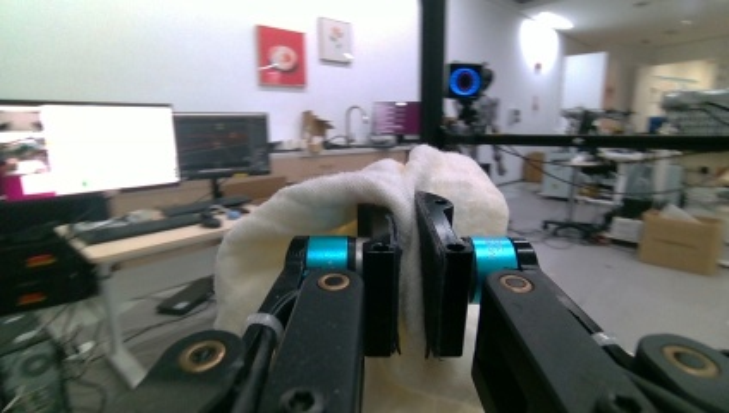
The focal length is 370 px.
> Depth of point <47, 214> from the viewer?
Point <47, 214> sits about 2.33 m away.
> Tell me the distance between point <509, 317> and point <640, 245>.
That's roughly 3.38 m.
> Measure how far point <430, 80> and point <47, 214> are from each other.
Best guess: 2.47 m.
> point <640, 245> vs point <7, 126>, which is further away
point <640, 245>
